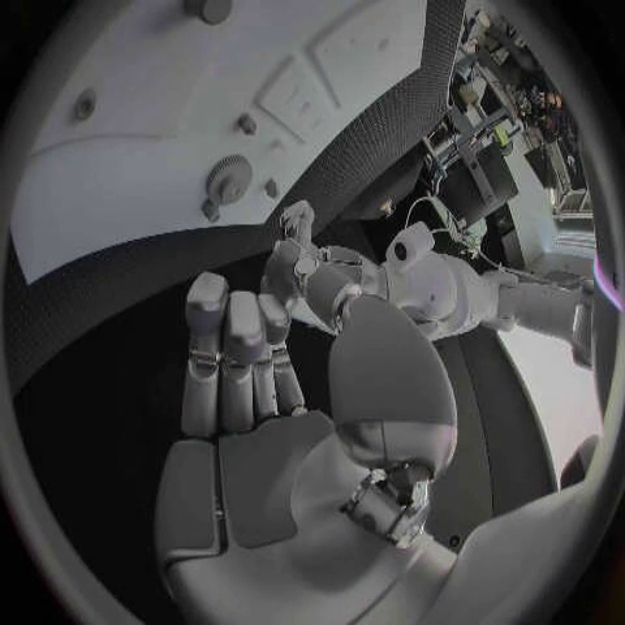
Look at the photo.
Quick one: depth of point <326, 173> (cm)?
33.2 cm
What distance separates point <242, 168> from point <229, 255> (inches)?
9.0 in
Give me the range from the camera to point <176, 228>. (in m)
0.179 m
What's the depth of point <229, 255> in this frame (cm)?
37.2 cm
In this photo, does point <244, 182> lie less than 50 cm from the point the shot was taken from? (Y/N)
Y
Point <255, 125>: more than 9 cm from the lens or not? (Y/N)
Y
